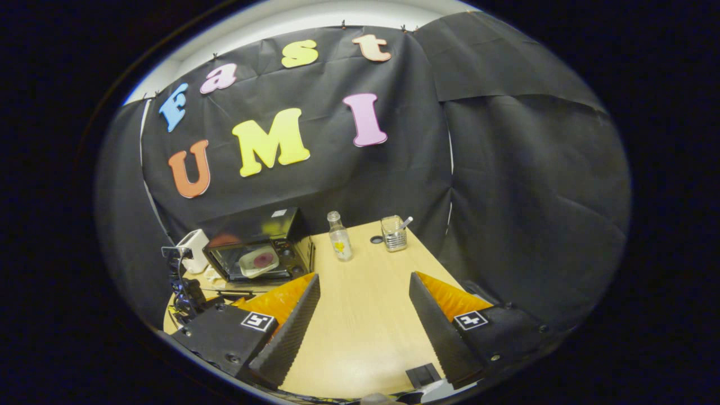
Judging by depth only, is the spot at (x=251, y=231) nearer to the viewer than the spot at (x=327, y=153)? Answer yes or no.
Yes.
Camera-to-spot at (x=338, y=133) range?
About 755mm.
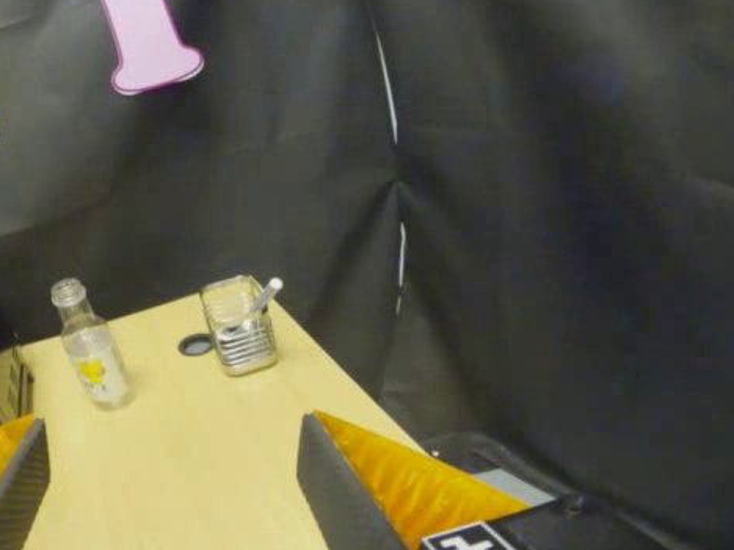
Judging by depth only, is the spot at (x=259, y=342) nearer to the viewer than the spot at (x=152, y=160)? Answer yes or no.
Yes.
Camera-to-spot at (x=328, y=367) range?
About 616mm.
